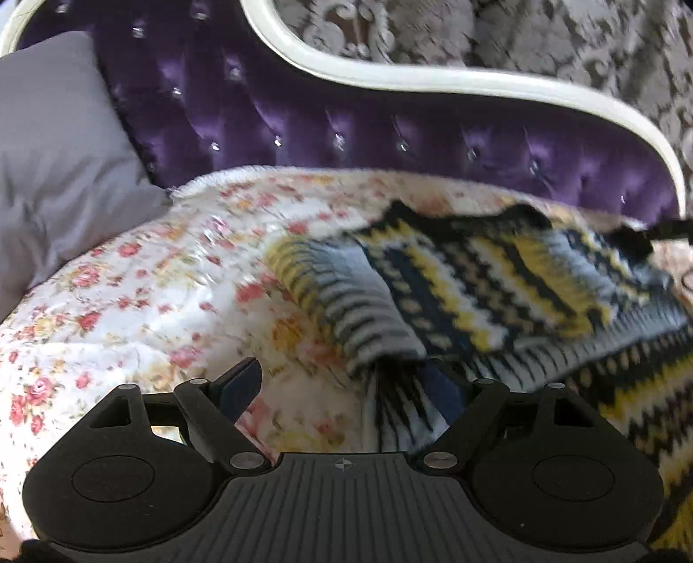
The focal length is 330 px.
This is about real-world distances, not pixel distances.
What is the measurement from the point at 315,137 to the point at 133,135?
28.2 cm

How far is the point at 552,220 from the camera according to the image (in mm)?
353

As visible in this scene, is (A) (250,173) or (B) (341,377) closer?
(B) (341,377)

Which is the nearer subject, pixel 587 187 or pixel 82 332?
pixel 82 332

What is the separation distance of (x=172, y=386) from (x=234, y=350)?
0.154ft

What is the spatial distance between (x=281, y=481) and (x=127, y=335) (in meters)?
0.203

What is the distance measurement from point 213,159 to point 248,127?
2.85 inches

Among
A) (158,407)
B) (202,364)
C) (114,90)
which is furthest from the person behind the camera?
(114,90)

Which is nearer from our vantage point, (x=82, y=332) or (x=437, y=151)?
(x=82, y=332)

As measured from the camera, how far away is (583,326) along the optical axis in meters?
0.200

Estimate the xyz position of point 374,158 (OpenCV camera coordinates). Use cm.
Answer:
(3.9, -17.3, 43.9)

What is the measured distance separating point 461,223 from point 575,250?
0.128 m

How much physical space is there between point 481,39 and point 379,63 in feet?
0.565

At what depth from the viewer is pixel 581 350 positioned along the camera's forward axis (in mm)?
184

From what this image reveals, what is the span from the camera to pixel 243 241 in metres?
0.297

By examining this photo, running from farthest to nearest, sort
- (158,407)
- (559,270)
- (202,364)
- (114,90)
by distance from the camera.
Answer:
1. (114,90)
2. (559,270)
3. (202,364)
4. (158,407)

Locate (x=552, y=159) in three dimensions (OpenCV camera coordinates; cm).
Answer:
(29.1, -17.4, 37.4)

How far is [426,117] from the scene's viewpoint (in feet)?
1.315

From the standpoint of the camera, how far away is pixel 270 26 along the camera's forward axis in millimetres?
375

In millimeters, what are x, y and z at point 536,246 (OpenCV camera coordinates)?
(181, -34, 274)

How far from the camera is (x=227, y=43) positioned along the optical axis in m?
0.365

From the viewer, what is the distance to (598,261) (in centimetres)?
26.4

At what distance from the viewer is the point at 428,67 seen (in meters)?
0.387
